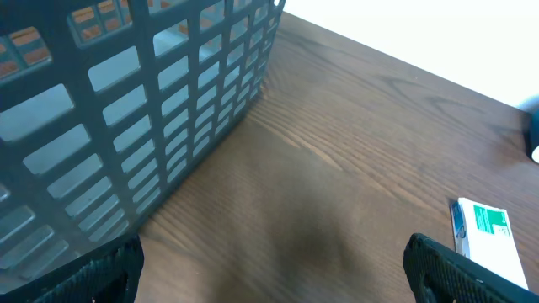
Where's the basket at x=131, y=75 relative to the claw, left or right?
Answer:
left
How far does the TCP still need to travel forward to reach the level of the basket?
Answer:
roughly 64 mm
